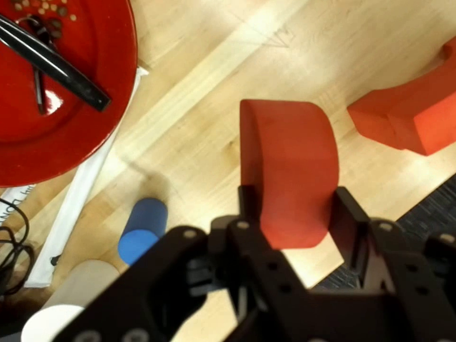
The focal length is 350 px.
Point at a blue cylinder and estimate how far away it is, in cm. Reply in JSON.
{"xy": [143, 230], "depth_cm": 30.9}
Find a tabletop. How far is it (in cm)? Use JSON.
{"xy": [193, 118], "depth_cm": 36.3}
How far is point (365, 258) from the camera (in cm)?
12.9
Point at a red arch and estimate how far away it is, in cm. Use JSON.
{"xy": [449, 90], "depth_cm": 27.0}
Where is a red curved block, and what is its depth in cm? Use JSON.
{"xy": [297, 152], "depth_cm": 16.0}
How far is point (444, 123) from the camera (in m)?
0.27
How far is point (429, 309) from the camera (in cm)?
8.0
